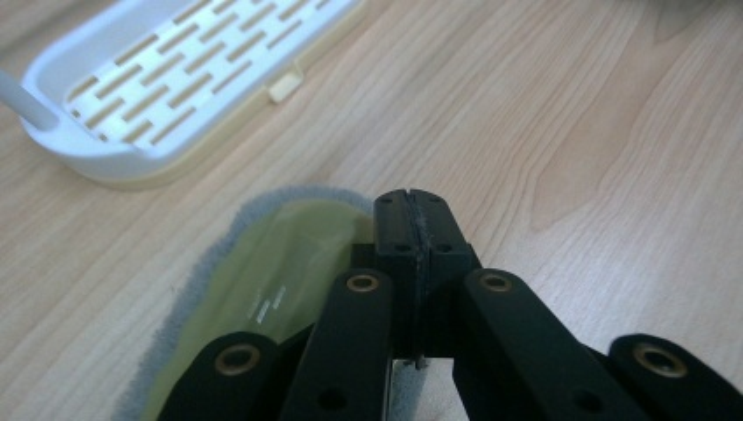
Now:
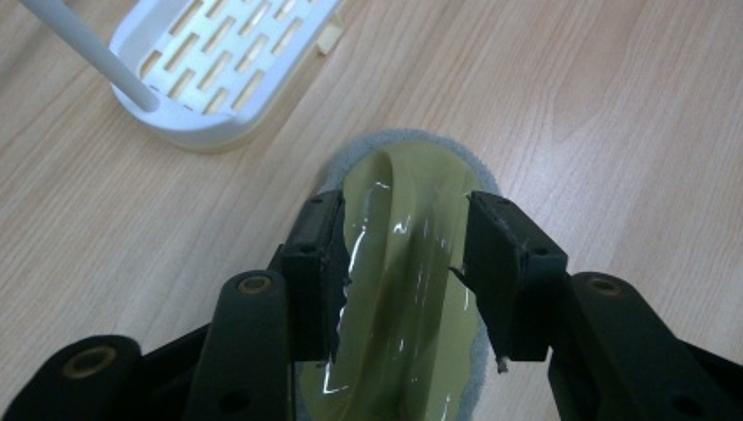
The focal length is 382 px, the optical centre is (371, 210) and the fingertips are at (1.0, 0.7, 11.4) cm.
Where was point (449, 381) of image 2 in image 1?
out of view
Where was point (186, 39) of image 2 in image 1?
[130, 70]
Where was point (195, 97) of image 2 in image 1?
[117, 127]
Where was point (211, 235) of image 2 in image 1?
[90, 284]
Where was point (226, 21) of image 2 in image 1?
[176, 58]
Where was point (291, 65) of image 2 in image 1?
[227, 106]
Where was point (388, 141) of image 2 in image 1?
[304, 198]
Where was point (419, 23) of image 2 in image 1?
[389, 82]
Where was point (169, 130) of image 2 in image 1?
[63, 154]
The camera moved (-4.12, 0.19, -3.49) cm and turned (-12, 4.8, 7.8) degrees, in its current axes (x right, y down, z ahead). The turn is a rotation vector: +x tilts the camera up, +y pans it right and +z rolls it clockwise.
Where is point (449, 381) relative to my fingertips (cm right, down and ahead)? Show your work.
In image 1: out of view, so can't triangulate
Depth: about 12.3 cm
Right of the camera = (x - centre x) * depth / focal length = (449 - 371) * 12.3 / 382 = 2.5 cm
Down from the camera = (y - centre y) * depth / focal length = (381 - 210) * 12.3 / 382 = 5.5 cm
From the fingertips = (right, down, depth) - fingertips = (2.5, 5.5, 12.3) - (1.0, 0.7, 11.4) = (1.5, 4.8, 0.9) cm
Between the fingers? no
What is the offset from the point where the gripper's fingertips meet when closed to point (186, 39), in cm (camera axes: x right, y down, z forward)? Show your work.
In image 1: (130, 70)
Lens distortion: small
Without the rotation = (130, 70) rotated by (12, -4.8, -7.8) degrees = (28, 1)
Parallax in x = 28 - 186 = -158 px
Pixels from centre = 28 - 371 = -343 px
Depth = (focal length * move right - pixels from centre * move ahead) / parallax = (382 * (-4.12) - (-343) * (-3.49)) / (-158) = (-1573.84 - 1197.07) / (-158) = -2770.91 / (-158) = 17.5 cm
Right of the camera = (x - centre x) * depth / focal length = (186 - 371) * 17.5 / 382 = -8.5 cm
Down from the camera = (y - centre y) * depth / focal length = (39 - 210) * 17.5 / 382 = -7.8 cm
From the fingertips = (right, down, depth) - fingertips = (-8.5, -7.8, 17.5) - (1.0, 0.7, 11.4) = (-9.5, -8.5, 6.1) cm
Between the fingers? no
